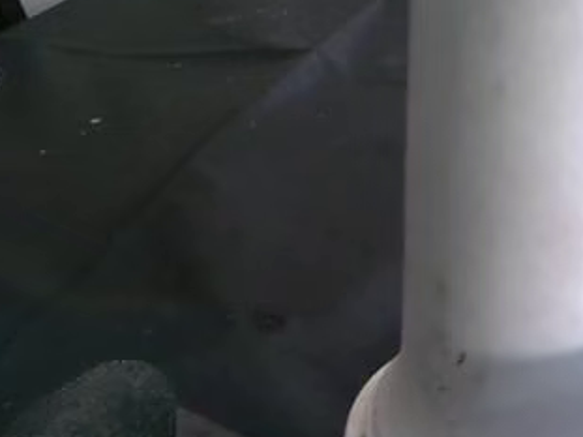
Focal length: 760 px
Pick the farther one: pixel <355, 312> or pixel <516, 361>. Tell me briefly.
Pixel <355, 312>, it's more distant.
How far away does pixel <107, 407> sit from the point where this was shot? Roughly is fine. Tell me briefly.
Looks like 82 millimetres.
What's the camera depth reading for pixel <160, 57>? Roughly is fine. Tell me briefly.
Close to 430 millimetres.
Which is closer to the camera if you compare pixel <492, 267> and pixel <300, 109>? Tell me briefly.
That's pixel <492, 267>.
Give me the depth of pixel <499, 122>. Roughly is fine. Tell me briefly.
It's 78 millimetres away.
